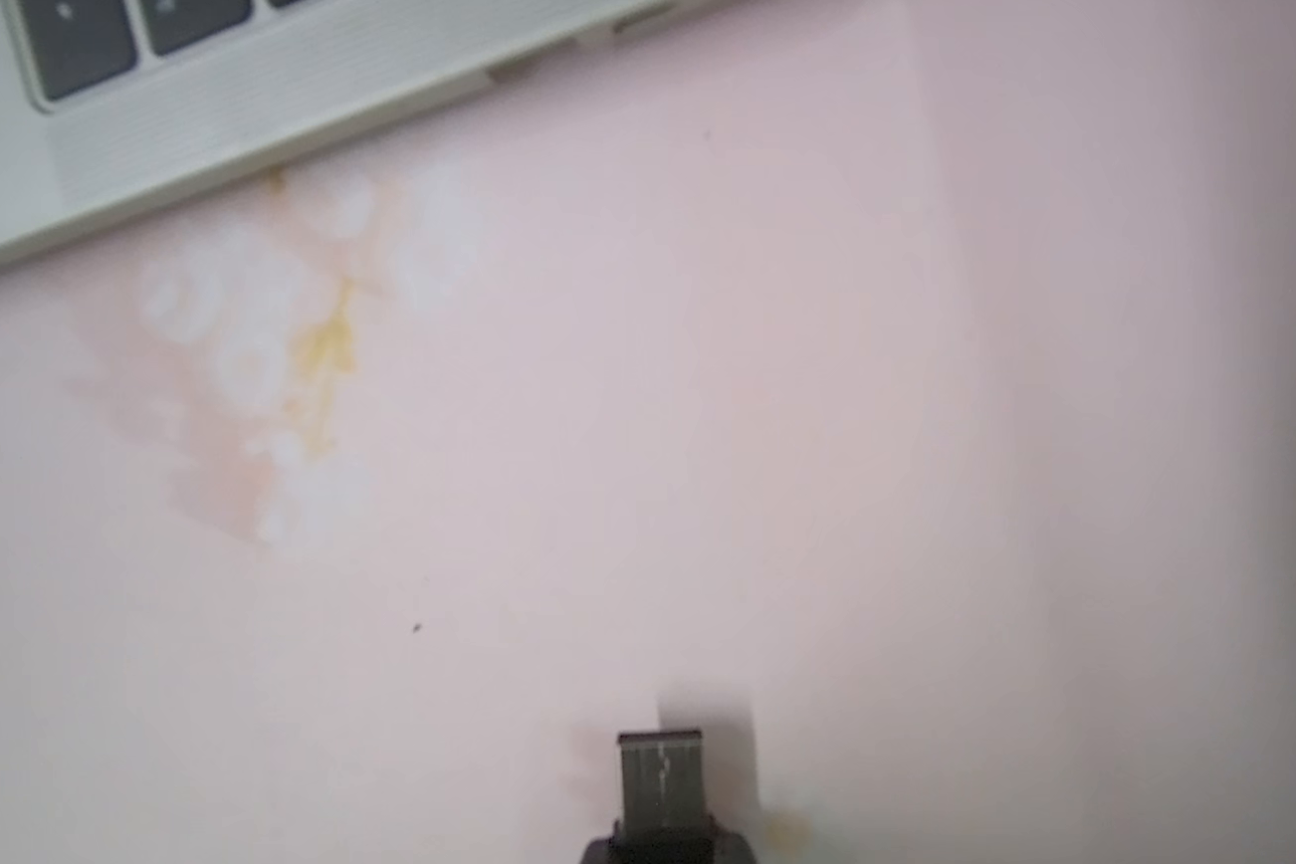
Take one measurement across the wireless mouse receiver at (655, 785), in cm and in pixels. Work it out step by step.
True size ≈ 1.2 cm
Edge pixels: (621, 786), (704, 785)
Size in pixels = √((704 - 621)² + (786 - 785)²) = 83 px
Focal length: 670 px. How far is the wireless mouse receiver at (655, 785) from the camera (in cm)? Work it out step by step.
Distance from the camera = focal length × true size / size in pixels = 670 × 1.2 / 83 = 9.7 cm
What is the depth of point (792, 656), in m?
0.10
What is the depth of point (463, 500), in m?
0.10
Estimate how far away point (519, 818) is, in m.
0.11
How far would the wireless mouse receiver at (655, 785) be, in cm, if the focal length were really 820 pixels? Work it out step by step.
Distance from the camera = focal length × true size / size in pixels = 820 × 1.2 / 83 = 11.9 cm
